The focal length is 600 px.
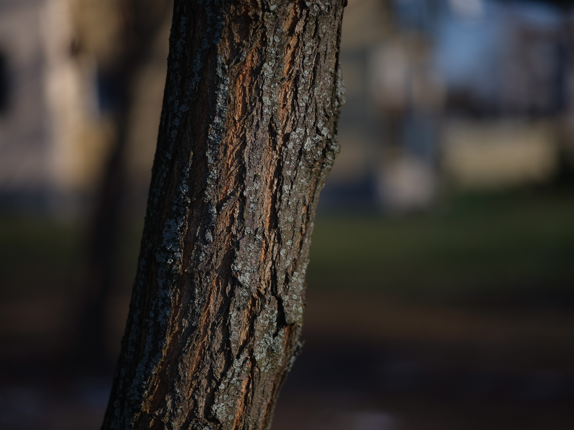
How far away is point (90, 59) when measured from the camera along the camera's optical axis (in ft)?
42.1

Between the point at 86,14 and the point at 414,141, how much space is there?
8.36 meters

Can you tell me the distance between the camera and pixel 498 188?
20.2 meters

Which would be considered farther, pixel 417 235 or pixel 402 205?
pixel 402 205

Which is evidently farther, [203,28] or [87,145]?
[87,145]

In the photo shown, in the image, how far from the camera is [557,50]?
7.73 m

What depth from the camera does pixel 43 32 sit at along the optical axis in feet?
41.3

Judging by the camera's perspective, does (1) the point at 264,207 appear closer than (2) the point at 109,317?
Yes

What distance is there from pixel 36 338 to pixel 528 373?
17.0 feet

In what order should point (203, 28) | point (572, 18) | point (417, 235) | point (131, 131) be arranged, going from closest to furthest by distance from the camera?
point (203, 28), point (572, 18), point (131, 131), point (417, 235)

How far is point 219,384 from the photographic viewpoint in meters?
1.42

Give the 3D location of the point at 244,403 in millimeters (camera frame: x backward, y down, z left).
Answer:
(-1466, 453, 101)

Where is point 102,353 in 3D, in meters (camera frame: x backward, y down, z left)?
(-6.00, 1.37, 1.82)

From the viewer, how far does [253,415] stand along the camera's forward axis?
1.49 metres

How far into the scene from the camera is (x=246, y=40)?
4.42 feet

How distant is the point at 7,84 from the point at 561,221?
40.4ft

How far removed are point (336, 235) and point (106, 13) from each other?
608cm

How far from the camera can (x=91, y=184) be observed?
13.4 m

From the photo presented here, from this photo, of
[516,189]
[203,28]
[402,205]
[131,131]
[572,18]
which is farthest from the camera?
[516,189]

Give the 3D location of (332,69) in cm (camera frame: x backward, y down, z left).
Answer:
(-145, -35, -11)

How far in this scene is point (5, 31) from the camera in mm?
13095

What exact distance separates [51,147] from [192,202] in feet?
43.1

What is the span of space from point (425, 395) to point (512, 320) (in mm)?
2445
